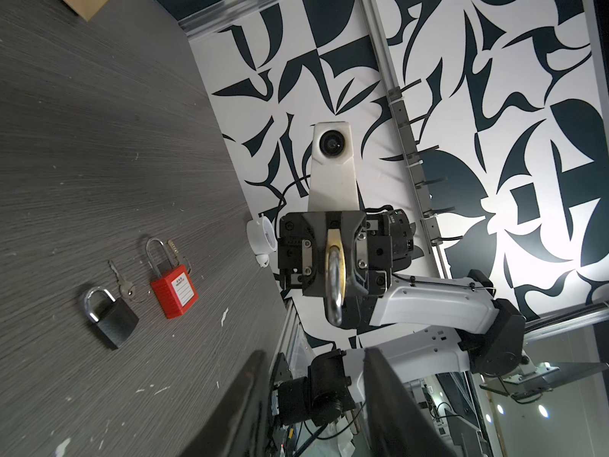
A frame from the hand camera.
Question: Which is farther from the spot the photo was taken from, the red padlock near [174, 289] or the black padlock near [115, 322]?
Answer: the red padlock

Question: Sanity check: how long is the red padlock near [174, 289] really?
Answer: 92 millimetres

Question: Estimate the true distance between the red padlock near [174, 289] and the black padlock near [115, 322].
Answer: 70 millimetres

